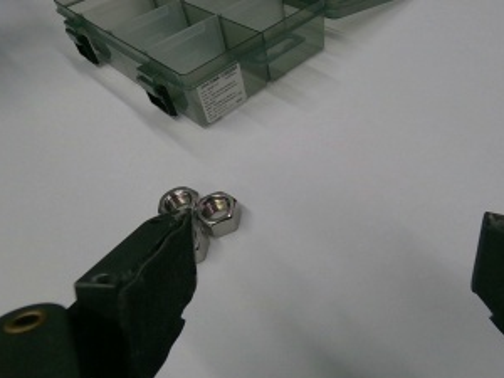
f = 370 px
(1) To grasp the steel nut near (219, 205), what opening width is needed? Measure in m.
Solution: Something like 0.022 m.
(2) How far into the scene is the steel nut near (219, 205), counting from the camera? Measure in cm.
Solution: I'd say 19.9 cm.
